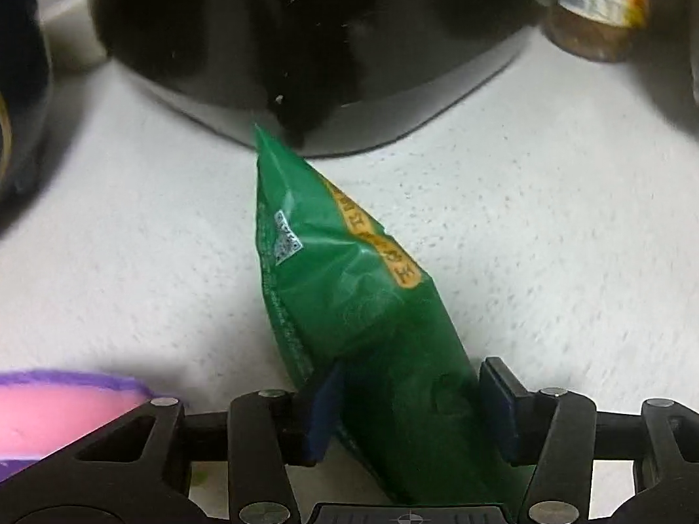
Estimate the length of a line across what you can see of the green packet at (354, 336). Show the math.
Real size ≈ 5.1 cm
Opposite edges: (288, 371), (437, 294)
Size in the image = sqrt((437 - 288)^2 + (371 - 294)^2) = 168 px
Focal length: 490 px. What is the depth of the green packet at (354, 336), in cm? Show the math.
Distance from the camera = focal length * real size / size in the image = 490 * 5.1 / 168 = 14.9 cm
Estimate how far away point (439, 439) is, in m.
0.12
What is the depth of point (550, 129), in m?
0.25
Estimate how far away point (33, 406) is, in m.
0.10
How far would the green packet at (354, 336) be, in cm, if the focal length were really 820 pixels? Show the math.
Distance from the camera = focal length * real size / size in the image = 820 * 5.1 / 168 = 24.9 cm
